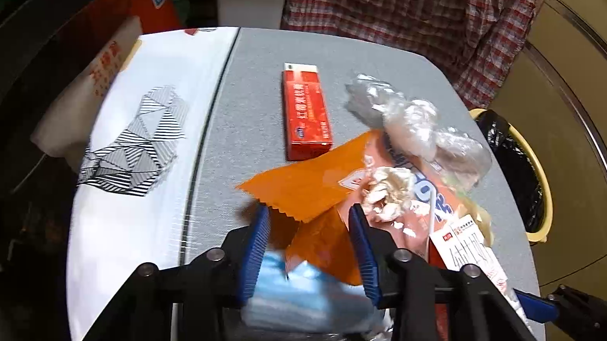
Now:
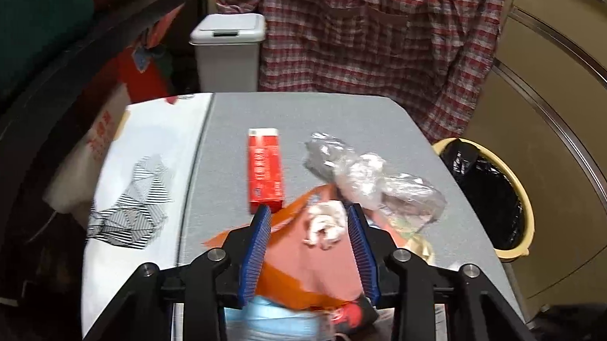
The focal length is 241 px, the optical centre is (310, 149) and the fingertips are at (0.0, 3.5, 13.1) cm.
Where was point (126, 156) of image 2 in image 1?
[133, 87]
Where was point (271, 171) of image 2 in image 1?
[314, 110]
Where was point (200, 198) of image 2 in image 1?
[220, 137]
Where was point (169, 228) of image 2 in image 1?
[179, 170]
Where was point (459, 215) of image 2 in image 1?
[497, 187]
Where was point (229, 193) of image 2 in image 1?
[258, 132]
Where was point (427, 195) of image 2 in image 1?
[478, 150]
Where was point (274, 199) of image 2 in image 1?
[321, 142]
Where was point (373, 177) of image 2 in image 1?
[430, 122]
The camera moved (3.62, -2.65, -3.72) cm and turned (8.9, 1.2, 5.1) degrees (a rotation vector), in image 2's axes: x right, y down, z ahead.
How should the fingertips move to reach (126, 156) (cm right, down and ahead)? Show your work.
Same point in image 1: (133, 87)
Lens distortion: too large to triangulate
Depth ≈ 24.2 cm
Right of the camera ≈ -23.6 cm
Down from the camera ≈ 0.9 cm
From the fingertips = (right, down, depth) - fingertips = (-23.6, 0.9, 24.2) - (0.0, 3.5, 13.1) = (-23.6, -2.6, 11.1) cm
Would closing now pinch that exact spot? no
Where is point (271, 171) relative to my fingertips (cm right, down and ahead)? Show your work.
Same point in image 1: (314, 110)
Lens distortion: small
Corrected for the turn = (314, 110) rotated by (-8.9, -1.2, -5.1) degrees = (307, 148)
Parallax in x = 307 - 271 = 36 px
Pixels from centre = 307 - 310 = -3 px
Depth = (focal length * move right - pixels from centre * move ahead) / parallax = (241 * 3.62 - (-3) * (-3.72)) / 36 = (872.42 - 11.16) / 36 = 861.26 / 36 = 23.9 cm
Right of the camera = (x - centre x) * depth / focal length = (271 - 310) * 23.9 / 241 = -3.9 cm
Down from the camera = (y - centre y) * depth / focal length = (171 - 149) * 23.9 / 241 = 2.2 cm
From the fingertips = (right, down, depth) - fingertips = (-3.9, 2.2, 23.9) - (0.0, 3.5, 13.1) = (-3.9, -1.3, 10.8) cm
Would closing now pinch that exact spot? no
